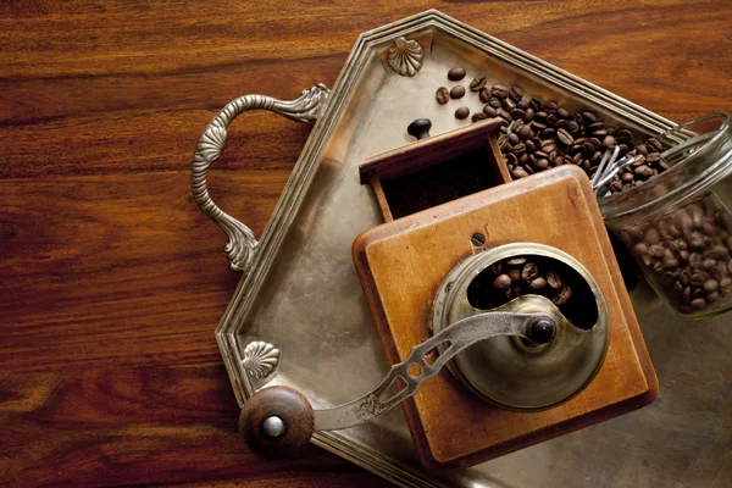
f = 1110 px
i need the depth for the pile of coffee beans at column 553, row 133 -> 65.7 centimetres
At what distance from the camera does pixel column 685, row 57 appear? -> 68.2 centimetres
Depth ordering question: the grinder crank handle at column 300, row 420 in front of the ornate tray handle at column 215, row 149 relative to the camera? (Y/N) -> Y
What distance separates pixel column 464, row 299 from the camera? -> 54.2 centimetres
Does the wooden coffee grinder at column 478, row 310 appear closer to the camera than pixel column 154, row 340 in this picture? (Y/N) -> Y
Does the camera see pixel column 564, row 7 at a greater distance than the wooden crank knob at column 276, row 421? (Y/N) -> Y
